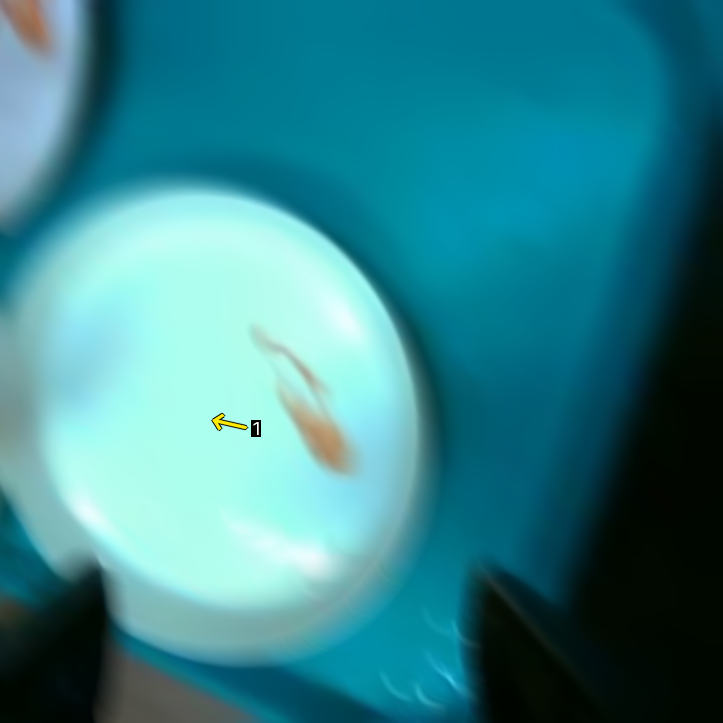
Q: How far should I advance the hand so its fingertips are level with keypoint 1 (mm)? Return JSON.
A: {"value_mm": 181}
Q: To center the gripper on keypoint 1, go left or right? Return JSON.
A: {"value": "left"}
